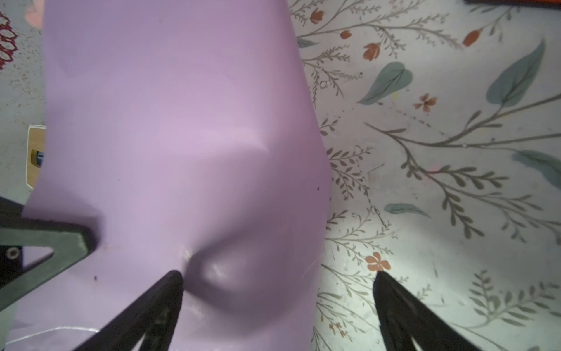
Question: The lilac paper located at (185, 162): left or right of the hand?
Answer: left

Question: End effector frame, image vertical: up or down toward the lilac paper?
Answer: up

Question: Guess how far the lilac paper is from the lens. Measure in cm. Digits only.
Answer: 9.3

